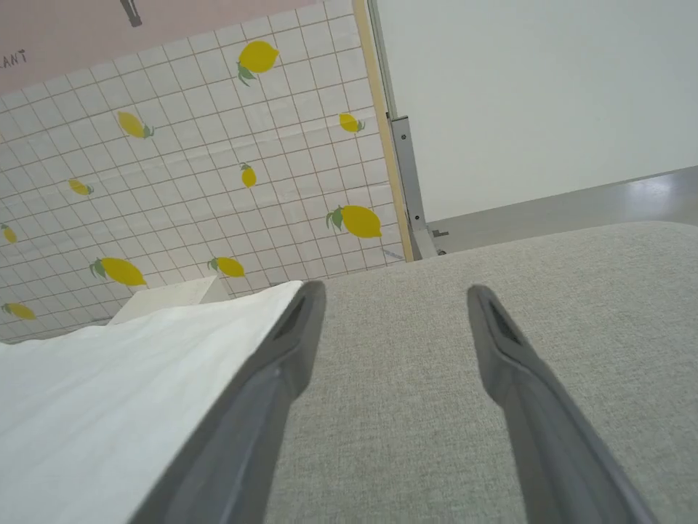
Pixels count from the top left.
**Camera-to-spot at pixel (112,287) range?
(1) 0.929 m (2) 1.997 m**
1

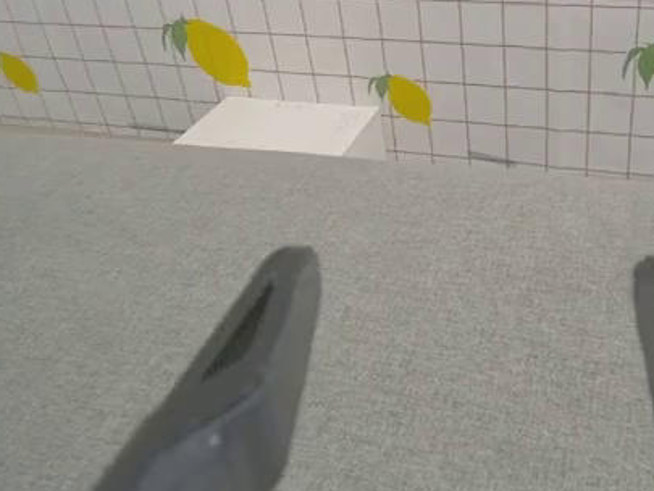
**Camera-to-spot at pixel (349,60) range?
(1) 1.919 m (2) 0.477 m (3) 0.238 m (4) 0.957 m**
4

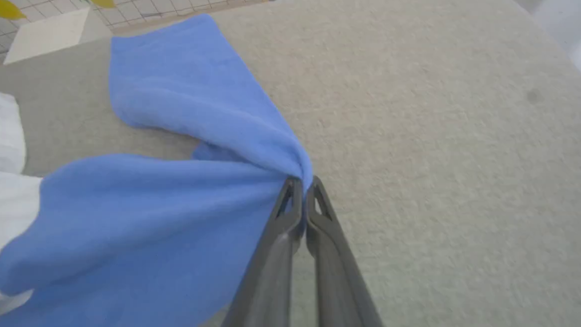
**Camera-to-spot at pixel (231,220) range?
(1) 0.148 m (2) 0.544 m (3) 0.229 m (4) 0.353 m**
1

